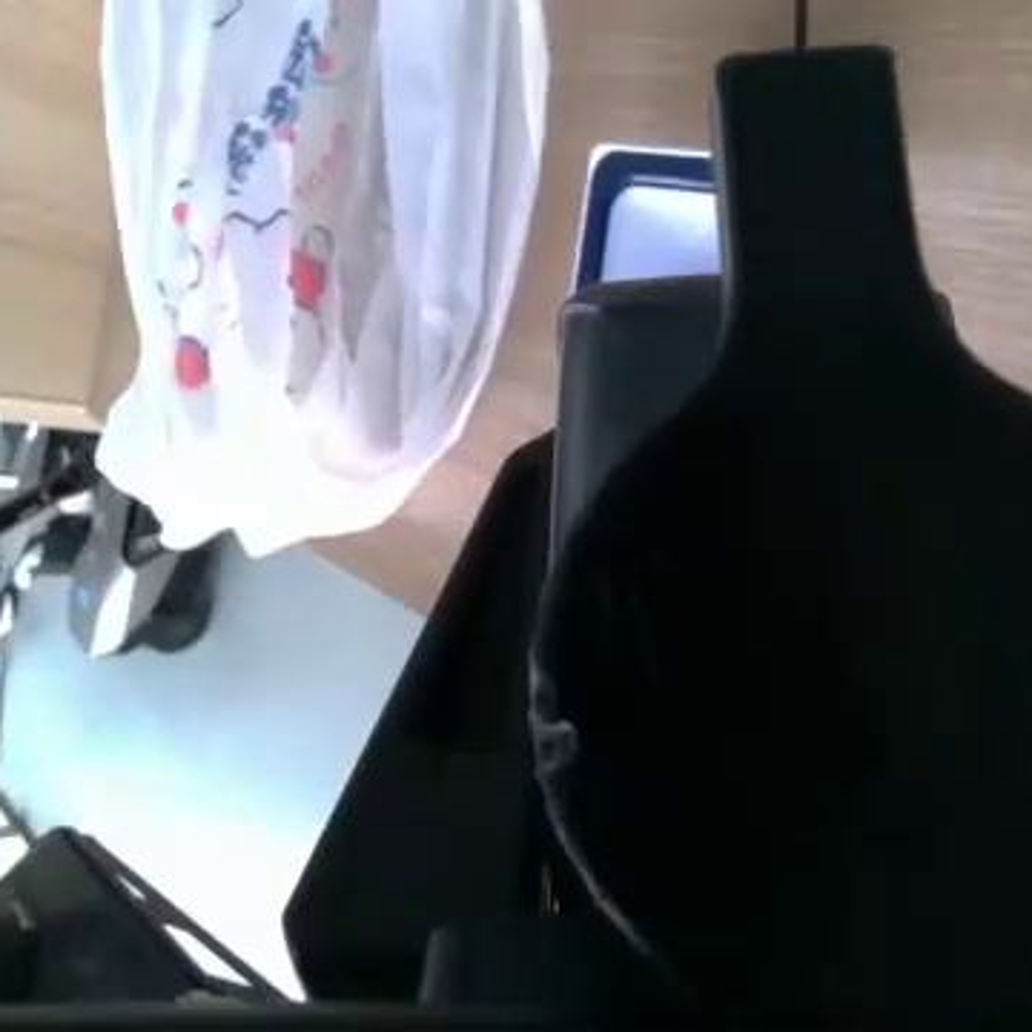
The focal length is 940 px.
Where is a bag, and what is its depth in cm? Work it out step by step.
Pixel: (325, 124)
Endpoints: (127, 274), (514, 279)
Size in the image = sqrt((514 - 127)^2 + (279 - 274)^2) = 387 px
Real size ≈ 19.6 cm
Depth = focal length * real size / size in the image = 940 * 19.6 / 387 = 47.6 cm
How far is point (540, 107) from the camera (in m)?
0.438
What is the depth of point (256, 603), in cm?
193.2
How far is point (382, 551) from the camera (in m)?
0.519
